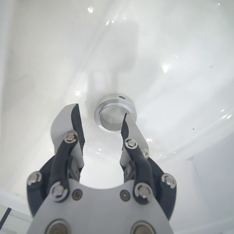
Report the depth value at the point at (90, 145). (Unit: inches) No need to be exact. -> Maybe 7 inches.
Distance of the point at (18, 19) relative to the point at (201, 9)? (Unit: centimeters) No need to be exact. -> Around 16 centimeters, point to point.
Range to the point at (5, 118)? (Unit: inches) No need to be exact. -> Approximately 6 inches.
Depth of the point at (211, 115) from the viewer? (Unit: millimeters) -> 148 millimeters or so.
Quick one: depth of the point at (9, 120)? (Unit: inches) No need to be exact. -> Looks like 6 inches.
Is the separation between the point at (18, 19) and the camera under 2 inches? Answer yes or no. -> no
